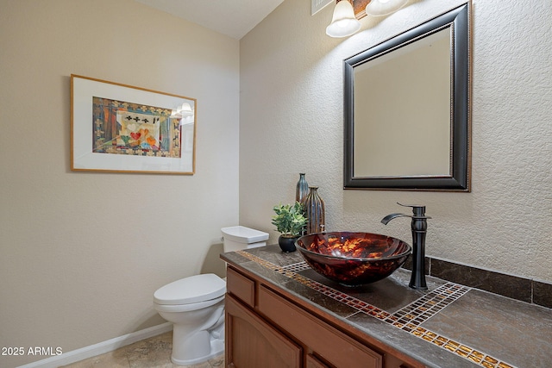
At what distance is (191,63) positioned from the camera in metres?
2.23

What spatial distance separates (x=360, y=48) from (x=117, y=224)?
199cm

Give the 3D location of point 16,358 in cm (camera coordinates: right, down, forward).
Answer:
(-159, 107, 161)

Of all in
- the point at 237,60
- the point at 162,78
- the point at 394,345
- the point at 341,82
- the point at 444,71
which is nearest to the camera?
the point at 394,345

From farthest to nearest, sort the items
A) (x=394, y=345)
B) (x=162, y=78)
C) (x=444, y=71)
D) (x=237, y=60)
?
1. (x=237, y=60)
2. (x=162, y=78)
3. (x=444, y=71)
4. (x=394, y=345)

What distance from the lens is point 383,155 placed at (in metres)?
1.31

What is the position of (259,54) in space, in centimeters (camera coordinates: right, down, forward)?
(-14, -110, 222)

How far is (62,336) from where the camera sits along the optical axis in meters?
1.74

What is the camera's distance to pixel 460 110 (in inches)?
40.7

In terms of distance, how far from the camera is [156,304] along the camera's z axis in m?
1.66

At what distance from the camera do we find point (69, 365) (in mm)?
1726

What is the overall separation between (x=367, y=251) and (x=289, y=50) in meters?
1.50

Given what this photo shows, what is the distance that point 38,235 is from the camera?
1665 millimetres

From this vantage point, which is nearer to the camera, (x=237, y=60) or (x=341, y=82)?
(x=341, y=82)

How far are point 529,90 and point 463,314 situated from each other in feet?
2.54

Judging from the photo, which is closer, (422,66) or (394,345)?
(394,345)

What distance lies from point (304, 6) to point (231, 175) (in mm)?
1453

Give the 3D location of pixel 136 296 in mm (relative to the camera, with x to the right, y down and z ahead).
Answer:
(-1065, 864, 2004)

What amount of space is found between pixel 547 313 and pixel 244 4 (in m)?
2.37

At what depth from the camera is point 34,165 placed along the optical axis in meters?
1.64

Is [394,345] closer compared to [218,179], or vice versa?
[394,345]

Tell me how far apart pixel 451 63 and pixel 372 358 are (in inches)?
44.0

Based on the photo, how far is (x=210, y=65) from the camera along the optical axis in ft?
7.64
